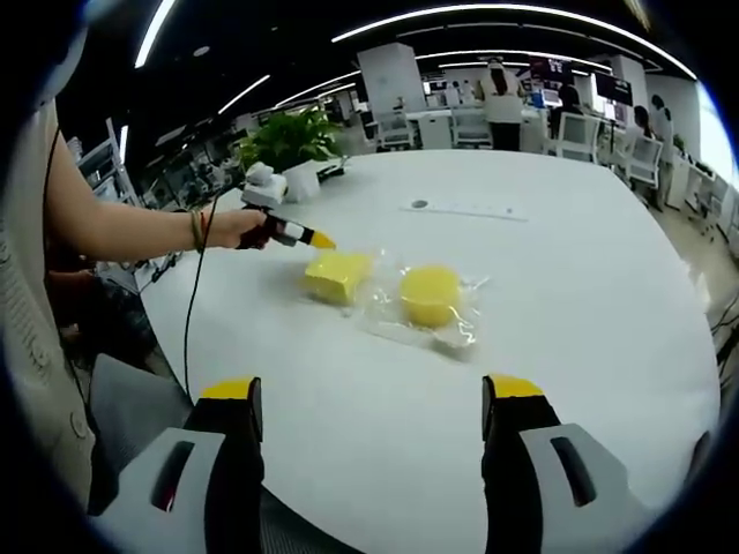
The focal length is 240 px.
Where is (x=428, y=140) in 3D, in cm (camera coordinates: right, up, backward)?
(74.2, 170.6, -273.0)

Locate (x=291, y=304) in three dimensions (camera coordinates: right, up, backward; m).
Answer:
(-0.134, -0.052, -0.394)

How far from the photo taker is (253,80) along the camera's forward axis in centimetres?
348.8

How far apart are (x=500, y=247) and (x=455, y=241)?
83 mm

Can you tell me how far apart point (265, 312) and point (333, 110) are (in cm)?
565.3

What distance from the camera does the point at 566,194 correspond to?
18.19 inches

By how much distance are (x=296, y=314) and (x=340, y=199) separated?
17.95 inches

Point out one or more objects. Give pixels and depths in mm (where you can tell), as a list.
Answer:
- white table (599, 336)
- square block (337, 277): 352 mm
- round block (430, 294): 286 mm
- flat white strip (462, 209): 501 mm
- potted plant (290, 139): 645 mm

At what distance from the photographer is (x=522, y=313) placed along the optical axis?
0.27 m

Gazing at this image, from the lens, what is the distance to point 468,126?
2.45 metres

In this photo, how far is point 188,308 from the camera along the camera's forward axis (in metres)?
0.46

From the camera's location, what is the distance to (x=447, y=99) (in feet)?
13.83

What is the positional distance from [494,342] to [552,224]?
12.41 inches

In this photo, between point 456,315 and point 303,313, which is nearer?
point 456,315

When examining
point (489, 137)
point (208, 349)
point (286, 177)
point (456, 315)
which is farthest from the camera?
point (489, 137)

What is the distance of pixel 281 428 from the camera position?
0.23m

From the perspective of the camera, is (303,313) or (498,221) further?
(498,221)

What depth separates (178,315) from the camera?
0.46 metres
